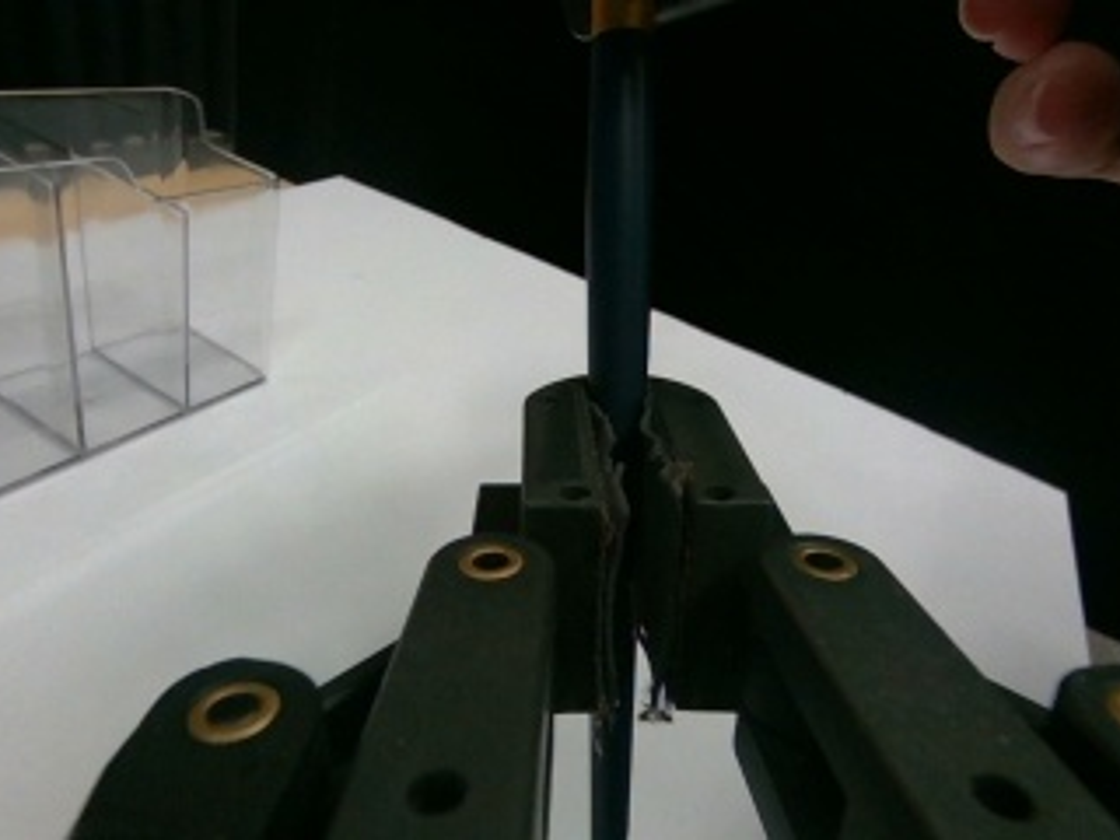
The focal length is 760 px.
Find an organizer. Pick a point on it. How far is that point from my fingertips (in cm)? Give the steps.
Where the fingertips would meet: pixel (606, 471), depth: about 11.4 cm
Organizer: pixel (40, 225), depth: about 20.7 cm
Forward = object depth - fingertip depth = 20.7 - 11.4 = 9.3 cm
Right of the fingertips: about -14.7 cm
Down from the fingertips: about -6.1 cm
Distance = sqrt(forward^2 + right^2 + down^2) = sqrt(9.3^2 + (-14.7)^2 + (-6.1)^2) = 18.4 cm
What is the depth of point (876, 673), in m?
0.056
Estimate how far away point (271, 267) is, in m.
0.291
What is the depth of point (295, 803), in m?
0.051
